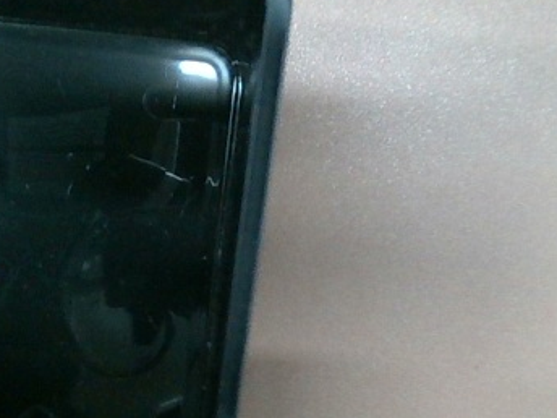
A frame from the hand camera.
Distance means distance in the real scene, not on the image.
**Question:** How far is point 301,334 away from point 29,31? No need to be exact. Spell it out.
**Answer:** Five inches.

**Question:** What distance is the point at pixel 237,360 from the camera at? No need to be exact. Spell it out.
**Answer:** Four inches.

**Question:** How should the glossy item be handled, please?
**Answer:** Handle it gently and keep it away from anything rough, so its shiny surface doesn't get scratched.

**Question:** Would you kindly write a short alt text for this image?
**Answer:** A close-up of a shiny black object with a rounded inner corner beside a plain pinkish-beige surface.

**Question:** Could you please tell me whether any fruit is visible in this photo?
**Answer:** No, there isn't any.

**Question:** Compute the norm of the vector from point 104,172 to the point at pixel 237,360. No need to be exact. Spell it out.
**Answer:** Four inches.

